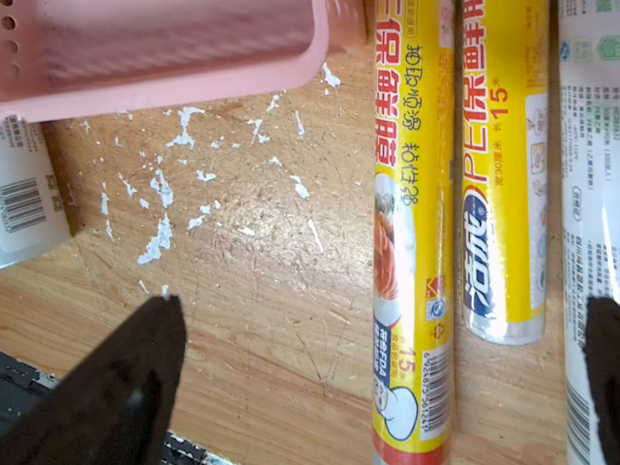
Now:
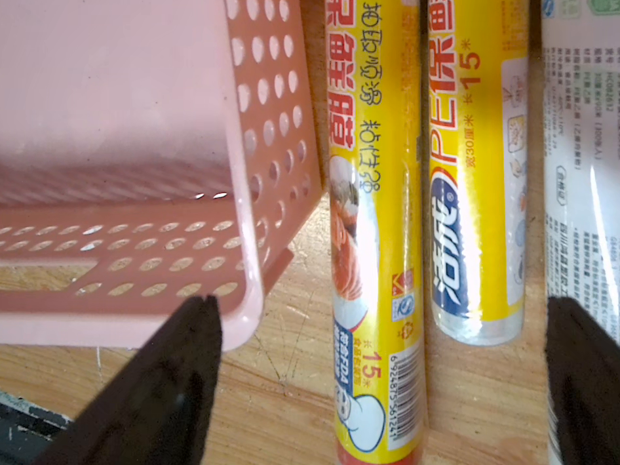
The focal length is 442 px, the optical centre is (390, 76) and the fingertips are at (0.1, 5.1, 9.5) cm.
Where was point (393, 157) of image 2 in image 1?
[429, 175]
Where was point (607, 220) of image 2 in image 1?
[615, 233]
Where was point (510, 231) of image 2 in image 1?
[533, 242]
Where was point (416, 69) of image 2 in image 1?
[450, 101]
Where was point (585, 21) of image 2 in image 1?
[595, 64]
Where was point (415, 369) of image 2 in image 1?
[445, 368]
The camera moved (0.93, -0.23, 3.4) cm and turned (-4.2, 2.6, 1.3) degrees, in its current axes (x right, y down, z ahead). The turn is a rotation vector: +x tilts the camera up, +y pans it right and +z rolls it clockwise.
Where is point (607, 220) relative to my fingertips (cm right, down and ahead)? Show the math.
Match in image 1: (615, 233)
Lens distortion: small, but non-square pixels can throw off triangulation
Depth by eye ~ 15.2 cm
Right of the camera ~ 7.5 cm
Down from the camera ~ 4.6 cm
Offset = (right, down, depth) - fingertips = (7.5, 4.6, 15.2) - (0.1, 5.1, 9.5) = (7.4, -0.5, 5.7) cm
Is that point where the fingertips would close? no
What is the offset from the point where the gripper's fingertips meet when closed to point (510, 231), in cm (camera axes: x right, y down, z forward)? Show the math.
Match in image 1: (533, 242)
Lens distortion: small
Without the rotation = (533, 242) rotated by (4.2, -2.6, -1.3) degrees = (511, 201)
Disparity in y = 201 - 231 = -30 px
Pixels from centre = 201 - 76 = 125 px
Depth = (focal length * move down - pixels from centre * move ahead) / disparity = (442 * (-0.23) - 125 * 3.4) / (-30) = (-101.66 - 425) / (-30) = -526.66 / (-30) = 17.6 cm
Right of the camera ~ 4.8 cm
Down from the camera ~ 5.8 cm
Offset = (right, down, depth) - fingertips = (4.8, 5.8, 17.6) - (0.1, 5.1, 9.5) = (4.7, 0.7, 8.1) cm
Is that point where the fingertips would close? no
